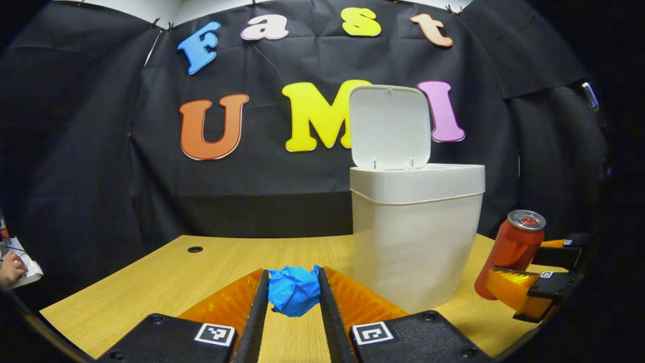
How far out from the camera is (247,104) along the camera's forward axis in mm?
712

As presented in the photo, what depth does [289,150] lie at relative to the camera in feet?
2.33

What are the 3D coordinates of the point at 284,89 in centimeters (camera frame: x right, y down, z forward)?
(-13.1, -38.4, 71.8)

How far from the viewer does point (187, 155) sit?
686 millimetres

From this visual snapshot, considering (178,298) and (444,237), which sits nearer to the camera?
(444,237)

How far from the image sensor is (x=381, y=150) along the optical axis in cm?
42.1

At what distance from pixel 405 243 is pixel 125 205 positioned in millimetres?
928

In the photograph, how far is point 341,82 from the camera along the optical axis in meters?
0.73

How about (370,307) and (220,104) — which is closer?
(370,307)

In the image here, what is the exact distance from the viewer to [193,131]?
69.1 centimetres

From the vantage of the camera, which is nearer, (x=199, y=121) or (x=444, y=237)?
(x=444, y=237)

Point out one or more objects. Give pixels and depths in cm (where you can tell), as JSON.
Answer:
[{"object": "red pop can", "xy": [511, 251]}, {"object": "blue crumpled paper", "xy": [294, 289], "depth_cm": 11.4}, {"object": "wooden desktop", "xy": [136, 285], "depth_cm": 29.5}, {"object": "white garbage bin", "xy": [416, 231], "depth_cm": 24.5}]

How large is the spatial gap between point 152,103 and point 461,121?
1272mm

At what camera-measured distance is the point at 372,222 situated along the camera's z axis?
0.924 ft

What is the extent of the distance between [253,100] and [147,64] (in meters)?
0.62

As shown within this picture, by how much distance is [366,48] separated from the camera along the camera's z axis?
744 mm

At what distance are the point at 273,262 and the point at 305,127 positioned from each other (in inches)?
19.58

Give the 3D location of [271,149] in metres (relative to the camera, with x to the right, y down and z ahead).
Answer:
(-0.170, -0.123, 0.708)
